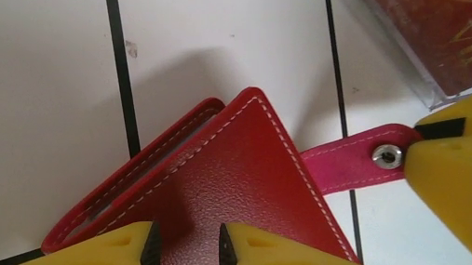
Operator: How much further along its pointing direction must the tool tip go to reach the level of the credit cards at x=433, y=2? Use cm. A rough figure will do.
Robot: about 9 cm
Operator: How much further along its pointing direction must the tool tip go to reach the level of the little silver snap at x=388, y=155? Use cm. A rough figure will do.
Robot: about 4 cm
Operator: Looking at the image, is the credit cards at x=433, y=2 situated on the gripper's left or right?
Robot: right
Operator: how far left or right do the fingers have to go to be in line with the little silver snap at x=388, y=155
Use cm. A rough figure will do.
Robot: right 7 cm
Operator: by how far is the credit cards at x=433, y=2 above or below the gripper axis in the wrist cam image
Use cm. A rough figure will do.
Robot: up 4 cm
